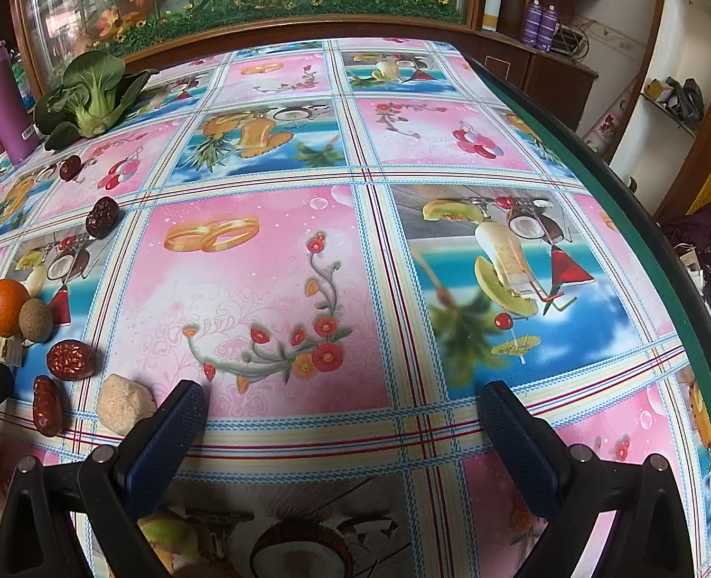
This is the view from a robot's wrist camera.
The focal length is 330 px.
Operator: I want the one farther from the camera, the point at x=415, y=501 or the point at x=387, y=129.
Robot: the point at x=387, y=129
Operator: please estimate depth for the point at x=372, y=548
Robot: approximately 80 millimetres
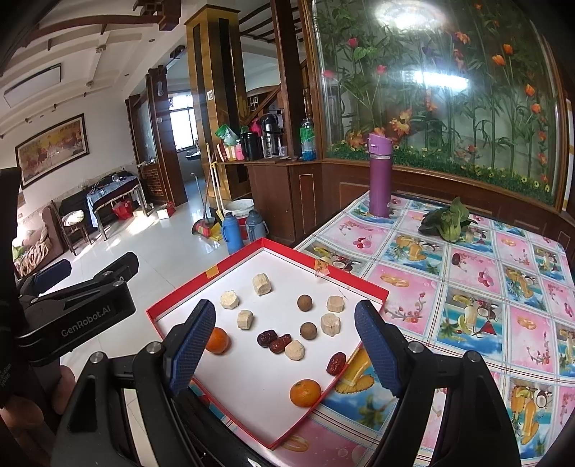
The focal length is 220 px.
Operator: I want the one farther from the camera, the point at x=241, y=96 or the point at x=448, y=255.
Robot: the point at x=241, y=96
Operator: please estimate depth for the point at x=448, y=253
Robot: approximately 385 millimetres
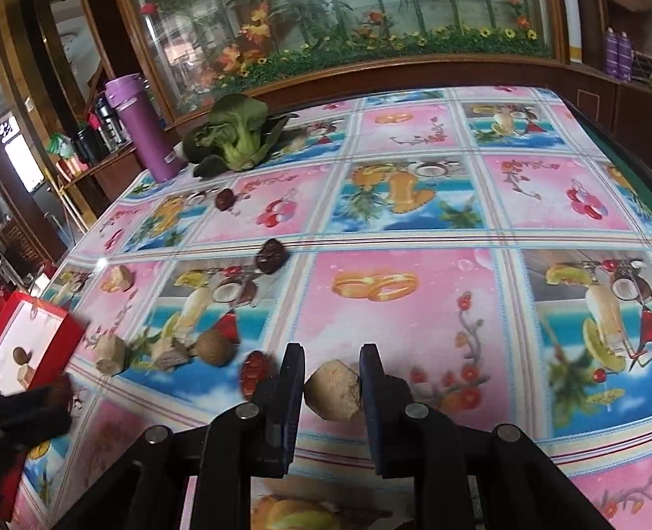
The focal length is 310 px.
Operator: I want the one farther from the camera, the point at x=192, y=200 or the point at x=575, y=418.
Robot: the point at x=192, y=200
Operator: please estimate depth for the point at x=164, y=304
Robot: approximately 236 millimetres
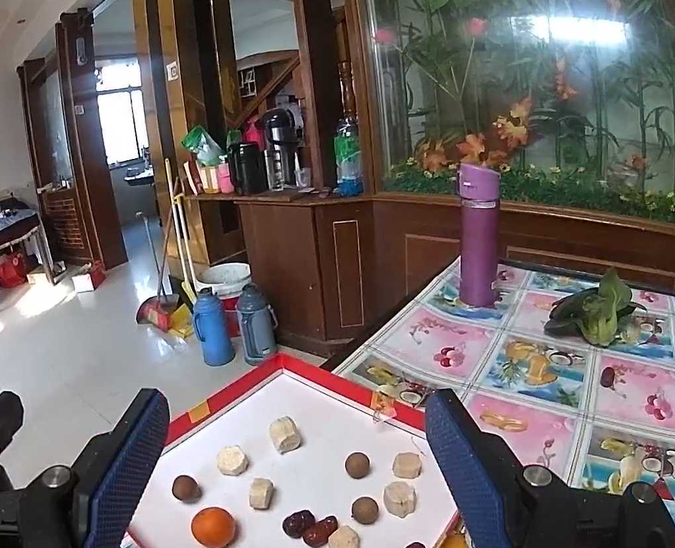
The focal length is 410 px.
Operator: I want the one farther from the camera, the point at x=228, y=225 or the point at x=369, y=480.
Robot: the point at x=228, y=225
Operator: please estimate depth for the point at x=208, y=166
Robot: approximately 1884 millimetres
